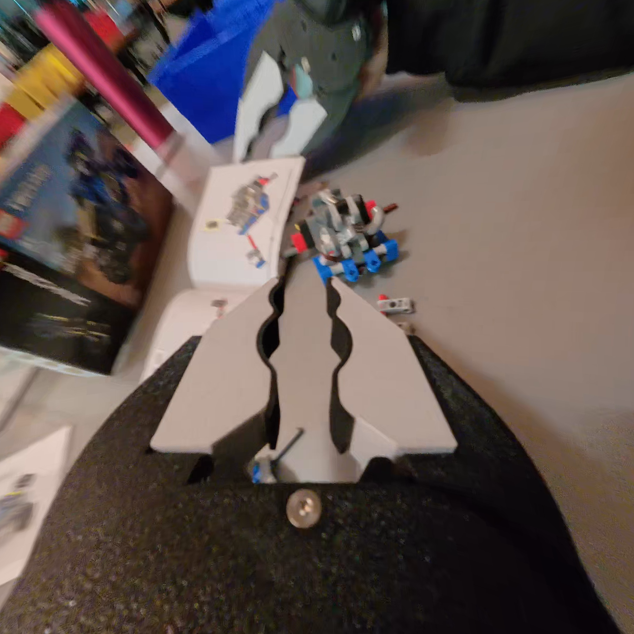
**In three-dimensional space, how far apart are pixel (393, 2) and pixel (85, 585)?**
Around 35.7 cm.

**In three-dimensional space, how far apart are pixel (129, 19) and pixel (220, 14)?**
Around 426.1 cm.

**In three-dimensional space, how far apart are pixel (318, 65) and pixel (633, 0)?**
Around 20.2 cm.

